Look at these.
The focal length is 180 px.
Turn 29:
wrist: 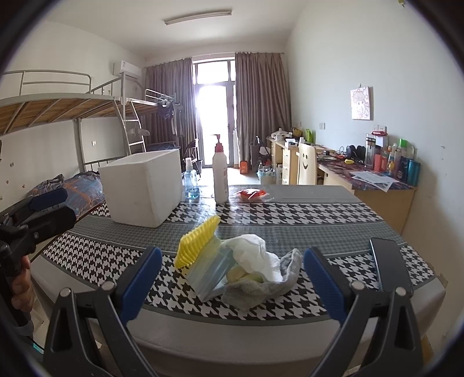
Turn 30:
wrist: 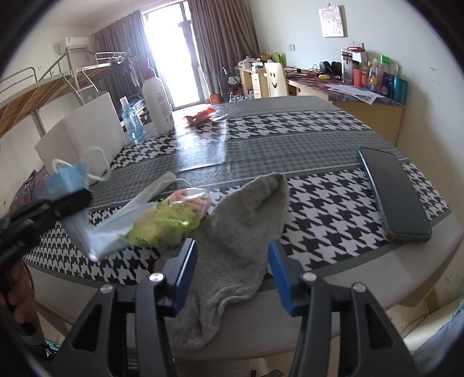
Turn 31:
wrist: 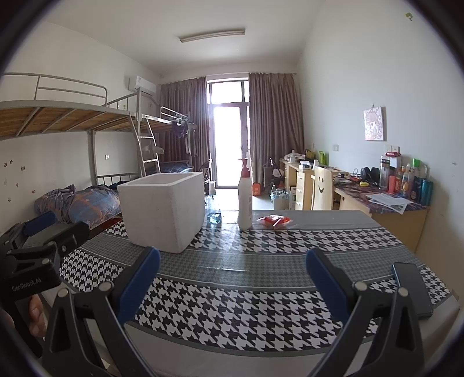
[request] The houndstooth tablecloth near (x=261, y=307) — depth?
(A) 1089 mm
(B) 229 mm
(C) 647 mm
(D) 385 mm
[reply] B
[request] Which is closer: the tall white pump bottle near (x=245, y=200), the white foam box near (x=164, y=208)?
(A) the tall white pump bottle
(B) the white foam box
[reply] B
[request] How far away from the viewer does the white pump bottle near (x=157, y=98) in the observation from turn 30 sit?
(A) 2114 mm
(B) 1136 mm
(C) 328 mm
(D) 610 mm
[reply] C
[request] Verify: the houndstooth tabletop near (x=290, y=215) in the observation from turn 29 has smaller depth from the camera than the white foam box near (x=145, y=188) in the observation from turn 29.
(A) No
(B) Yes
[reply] A
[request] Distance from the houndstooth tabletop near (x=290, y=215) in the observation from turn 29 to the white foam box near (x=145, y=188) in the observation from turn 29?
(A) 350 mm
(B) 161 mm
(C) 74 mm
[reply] A
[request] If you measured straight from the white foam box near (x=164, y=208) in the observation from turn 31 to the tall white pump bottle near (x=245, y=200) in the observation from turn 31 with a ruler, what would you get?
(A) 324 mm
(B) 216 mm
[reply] B
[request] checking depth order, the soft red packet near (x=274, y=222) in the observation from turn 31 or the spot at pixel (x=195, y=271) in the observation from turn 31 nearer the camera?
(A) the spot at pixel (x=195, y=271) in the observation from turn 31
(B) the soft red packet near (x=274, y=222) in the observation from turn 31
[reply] A
